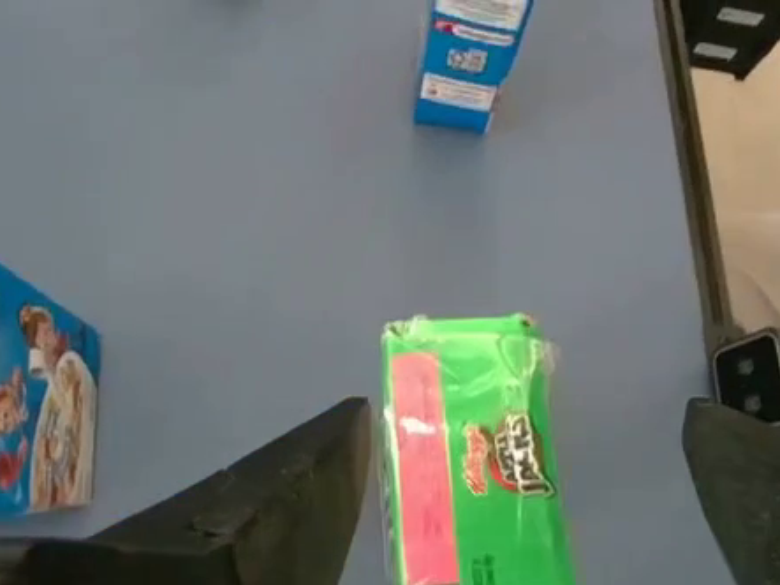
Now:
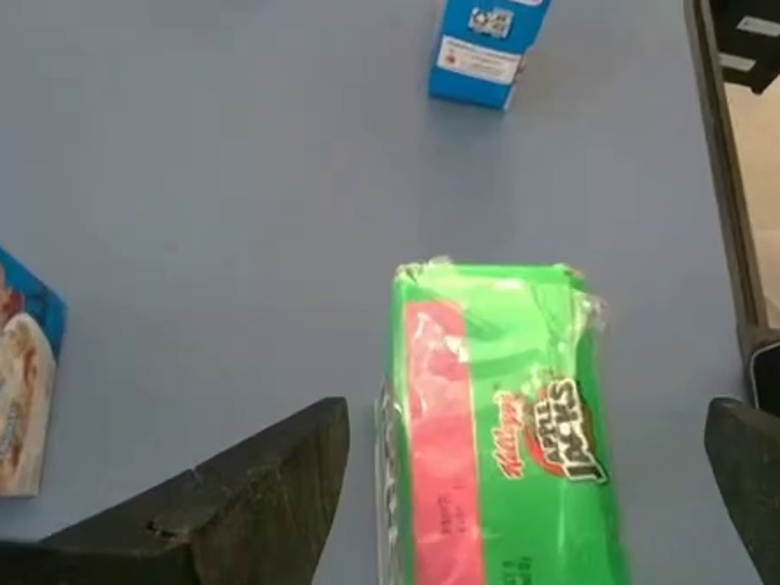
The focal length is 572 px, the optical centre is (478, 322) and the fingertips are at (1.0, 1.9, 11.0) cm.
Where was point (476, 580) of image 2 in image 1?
[451, 574]
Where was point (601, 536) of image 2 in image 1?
[548, 537]
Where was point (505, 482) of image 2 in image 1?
[473, 498]
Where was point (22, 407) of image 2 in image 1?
[74, 432]
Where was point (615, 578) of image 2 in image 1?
[559, 569]
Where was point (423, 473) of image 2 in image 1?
[408, 493]
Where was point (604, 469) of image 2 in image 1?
[552, 484]
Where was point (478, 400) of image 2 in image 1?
[450, 433]
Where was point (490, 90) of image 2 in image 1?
[470, 117]
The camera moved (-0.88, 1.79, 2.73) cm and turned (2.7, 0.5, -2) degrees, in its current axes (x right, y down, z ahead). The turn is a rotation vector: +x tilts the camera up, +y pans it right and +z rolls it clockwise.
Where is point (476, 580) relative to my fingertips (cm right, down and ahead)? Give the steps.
In image 1: (451, 574)
Lens distortion: small
Corrected for the turn = (451, 574) rotated by (-2.7, -0.5, 2) degrees = (436, 606)
Disparity in x = 436 − 476 = -40 px
Pixels from centre = 436 − 478 = -42 px
Depth = (focal length × move right − pixels from centre × move ahead) / disparity = (572 × (-0.88) − (-42) × 2.73) / (-40) = (-503.36 − (-114.66)) / (-40) = -388.7 / (-40) = 9.7 cm
Right of the camera = (x − centre x) × depth / focal length = (476 − 478) × 9.7 / 572 = 0.0 cm
Down from the camera = (y − centre y) × depth / focal length = (580 − 322) × 9.7 / 572 = 4.4 cm
From the fingertips = (right, down, depth) − fingertips = (0.0, 4.4, 9.7) − (1.0, 1.9, 11.0) = (-1.0, 2.5, -1.3) cm
Between the fingers? no
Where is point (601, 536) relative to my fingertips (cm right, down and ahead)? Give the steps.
In image 1: (548, 537)
Lens distortion: small
Corrected for the turn = (548, 537) rotated by (-2.7, -0.5, 2) degrees = (536, 570)
Disparity in x = 536 − 601 = -65 px
Pixels from centre = 536 − 478 = 58 px
Depth = (focal length × move right − pixels from centre × move ahead) / disparity = (572 × (-0.88) − 58 × 2.73) / (-65) = (-503.36 − 158.34) / (-65) = -661.7 / (-65) = 10.2 cm
Right of the camera = (x − centre x) × depth / focal length = (601 − 478) × 10.2 / 572 = 2.2 cm
Down from the camera = (y − centre y) × depth / focal length = (536 − 322) × 10.2 / 572 = 3.8 cm
From the fingertips = (right, down, depth) − fingertips = (2.2, 3.8, 10.2) − (1.0, 1.9, 11.0) = (1.2, 1.9, -0.8) cm
Between the fingers? maybe
